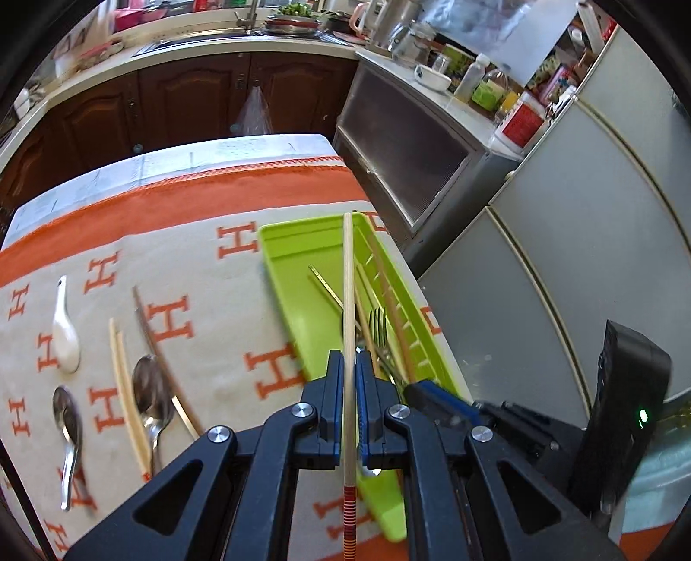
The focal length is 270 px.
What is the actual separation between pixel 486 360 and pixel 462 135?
1.761 ft

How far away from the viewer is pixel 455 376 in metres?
0.277

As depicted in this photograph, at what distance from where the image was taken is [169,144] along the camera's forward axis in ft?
2.194

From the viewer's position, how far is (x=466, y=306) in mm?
619

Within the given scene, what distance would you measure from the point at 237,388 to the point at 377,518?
176mm

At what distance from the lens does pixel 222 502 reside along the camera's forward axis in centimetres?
4.7

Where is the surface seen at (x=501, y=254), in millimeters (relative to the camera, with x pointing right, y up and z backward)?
(337, 83, -494)

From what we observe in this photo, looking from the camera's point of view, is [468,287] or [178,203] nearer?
[178,203]

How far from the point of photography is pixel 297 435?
0.072m

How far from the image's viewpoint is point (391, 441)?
2.76 inches

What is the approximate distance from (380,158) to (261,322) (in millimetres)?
696

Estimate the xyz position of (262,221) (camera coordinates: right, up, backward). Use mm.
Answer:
(-96, 85, -297)

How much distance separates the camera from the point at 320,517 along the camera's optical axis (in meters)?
0.168

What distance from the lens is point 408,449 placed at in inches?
2.56

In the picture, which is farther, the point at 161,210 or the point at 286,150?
the point at 286,150

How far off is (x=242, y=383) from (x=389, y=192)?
682mm

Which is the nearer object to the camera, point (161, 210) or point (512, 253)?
point (161, 210)
